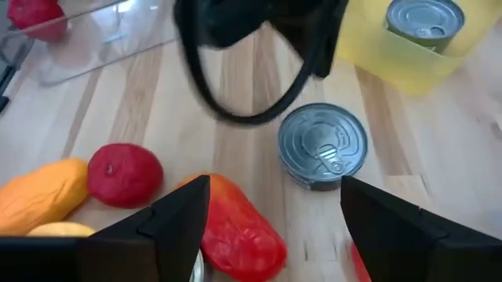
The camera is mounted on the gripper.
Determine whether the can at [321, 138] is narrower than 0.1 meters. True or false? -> True
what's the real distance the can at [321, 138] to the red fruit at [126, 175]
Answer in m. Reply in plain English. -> From the can at [321, 138] to the red fruit at [126, 175] it is 0.18 meters.
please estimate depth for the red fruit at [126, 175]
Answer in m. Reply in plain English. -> Along the camera's viewing axis, the red fruit at [126, 175] is 0.23 meters out.
